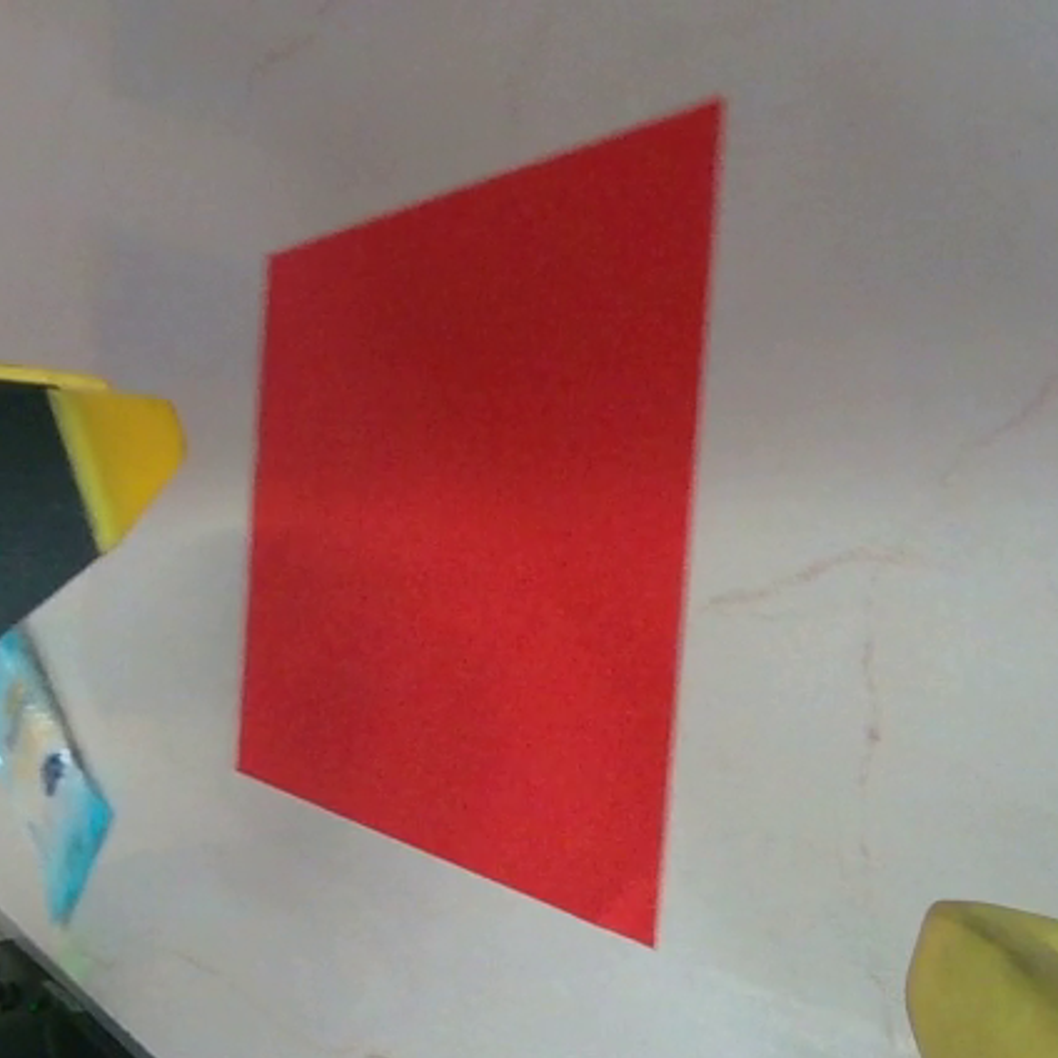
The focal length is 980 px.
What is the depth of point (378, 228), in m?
0.315
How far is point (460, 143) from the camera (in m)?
0.286
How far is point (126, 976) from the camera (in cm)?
45.8
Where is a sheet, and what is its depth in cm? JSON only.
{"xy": [480, 500], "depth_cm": 27.7}
